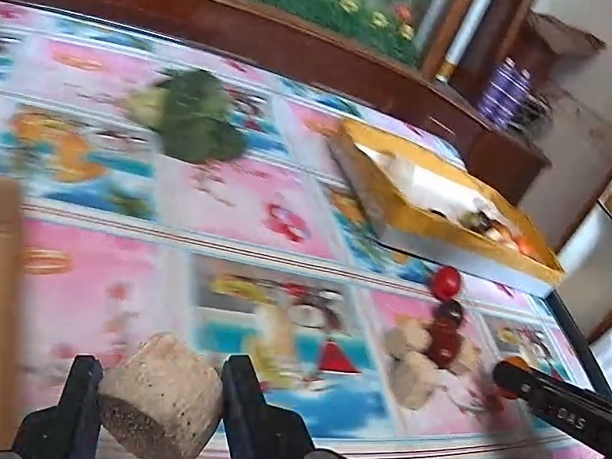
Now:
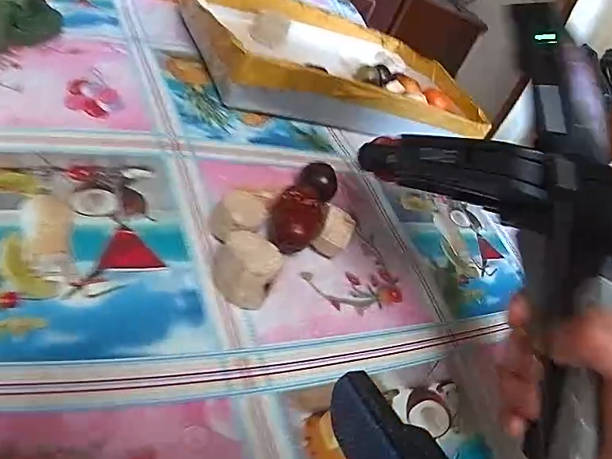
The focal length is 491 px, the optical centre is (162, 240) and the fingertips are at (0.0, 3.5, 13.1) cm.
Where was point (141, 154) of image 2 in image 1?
[331, 279]
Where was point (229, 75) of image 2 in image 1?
[386, 218]
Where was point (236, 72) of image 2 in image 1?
[393, 217]
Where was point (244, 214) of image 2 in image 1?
[414, 339]
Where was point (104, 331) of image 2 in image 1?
[327, 417]
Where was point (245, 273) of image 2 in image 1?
[417, 384]
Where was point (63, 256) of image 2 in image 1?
[292, 357]
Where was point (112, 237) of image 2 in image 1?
[323, 346]
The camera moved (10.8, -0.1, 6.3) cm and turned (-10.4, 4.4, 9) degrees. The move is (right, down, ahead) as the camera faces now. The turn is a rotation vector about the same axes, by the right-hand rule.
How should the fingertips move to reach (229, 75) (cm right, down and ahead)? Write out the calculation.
Same point in image 1: (386, 218)
Lens distortion: too large to triangulate
Depth by eye ~ 33.8 cm
Right of the camera ~ 4.9 cm
Down from the camera ~ -11.9 cm
Offset = (right, down, depth) - fingertips = (4.9, -11.9, 33.8) - (0.0, 3.5, 13.1) = (4.9, -15.4, 20.7) cm
If I closed now, would that point be between the fingertips? no
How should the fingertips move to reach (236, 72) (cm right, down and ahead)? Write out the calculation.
Same point in image 1: (393, 217)
Lens distortion: too large to triangulate
Depth by eye ~ 32.8 cm
Right of the camera ~ 5.2 cm
Down from the camera ~ -11.8 cm
Offset = (right, down, depth) - fingertips = (5.2, -11.8, 32.8) - (0.0, 3.5, 13.1) = (5.2, -15.3, 19.7) cm
If I closed now, would that point be between the fingertips? no
